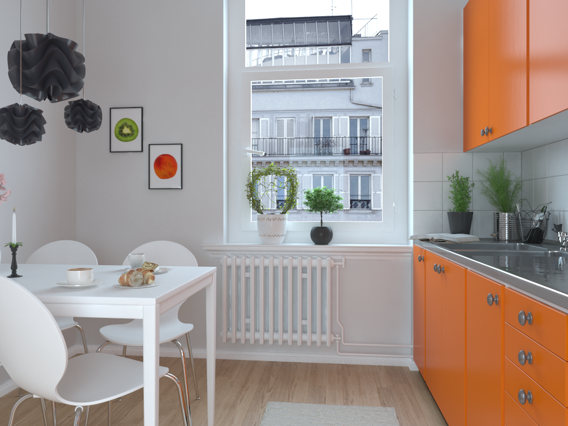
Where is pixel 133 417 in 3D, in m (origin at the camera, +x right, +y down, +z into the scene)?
(-0.68, 1.06, 2.47)

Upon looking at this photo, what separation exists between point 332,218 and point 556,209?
4.60 feet

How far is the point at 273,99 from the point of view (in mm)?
3579

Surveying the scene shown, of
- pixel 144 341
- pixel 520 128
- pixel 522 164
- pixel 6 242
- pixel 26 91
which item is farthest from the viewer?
pixel 522 164

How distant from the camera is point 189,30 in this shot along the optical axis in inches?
137

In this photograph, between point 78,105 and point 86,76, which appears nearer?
point 78,105

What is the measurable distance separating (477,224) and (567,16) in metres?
1.63

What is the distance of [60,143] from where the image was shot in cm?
338

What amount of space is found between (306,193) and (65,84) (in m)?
1.83

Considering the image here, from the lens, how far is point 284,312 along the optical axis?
3.40 metres

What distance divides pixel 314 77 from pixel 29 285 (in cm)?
242

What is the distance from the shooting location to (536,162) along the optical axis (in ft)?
9.49

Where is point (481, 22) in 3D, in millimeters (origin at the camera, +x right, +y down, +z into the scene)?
(1195, -1041, 2764)

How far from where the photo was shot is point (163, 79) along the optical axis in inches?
138

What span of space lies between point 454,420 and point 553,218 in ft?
4.14

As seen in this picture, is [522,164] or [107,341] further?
[522,164]

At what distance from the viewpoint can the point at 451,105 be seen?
3179 mm

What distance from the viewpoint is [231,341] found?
3445 millimetres

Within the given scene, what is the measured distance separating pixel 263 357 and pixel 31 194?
1.85m

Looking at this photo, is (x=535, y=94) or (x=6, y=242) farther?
(x=6, y=242)

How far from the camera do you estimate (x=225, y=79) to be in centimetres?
352

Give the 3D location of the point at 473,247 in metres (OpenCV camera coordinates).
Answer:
(1.13, 0.22, 2.70)

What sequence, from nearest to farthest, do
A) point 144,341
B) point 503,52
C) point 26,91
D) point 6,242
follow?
1. point 144,341
2. point 26,91
3. point 503,52
4. point 6,242
